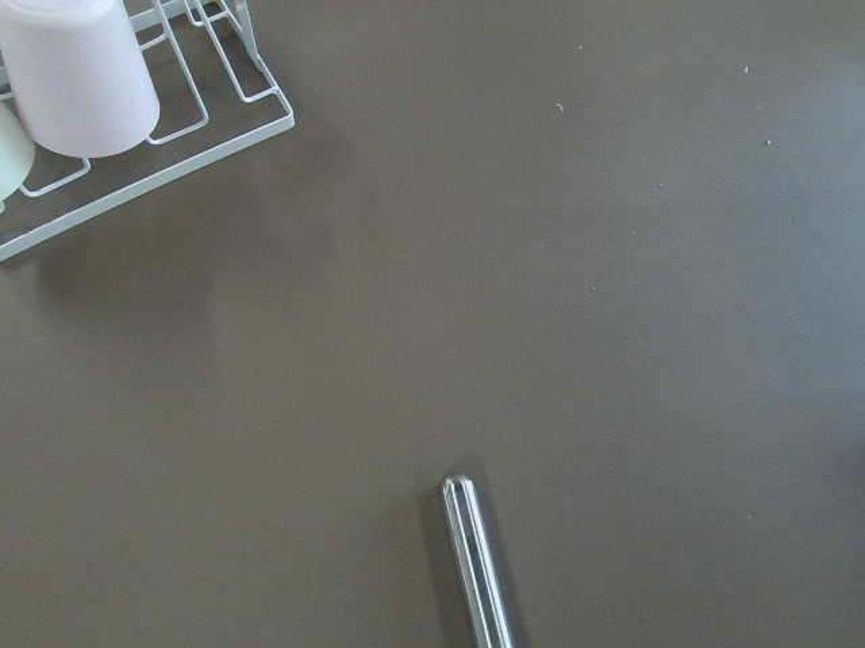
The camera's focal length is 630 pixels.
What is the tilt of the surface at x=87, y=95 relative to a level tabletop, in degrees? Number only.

70

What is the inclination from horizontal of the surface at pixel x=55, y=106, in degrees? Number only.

69

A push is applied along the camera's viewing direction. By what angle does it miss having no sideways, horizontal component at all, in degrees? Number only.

18

